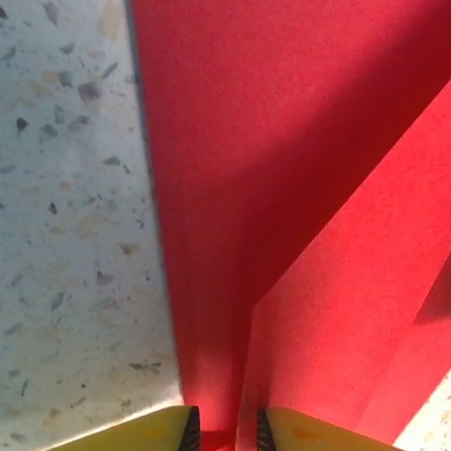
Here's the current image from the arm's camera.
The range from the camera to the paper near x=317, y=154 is 9.3 centimetres.
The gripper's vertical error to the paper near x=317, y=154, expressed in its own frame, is 4.9 centimetres up.
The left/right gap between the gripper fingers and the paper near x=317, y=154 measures 1.8 centimetres right.
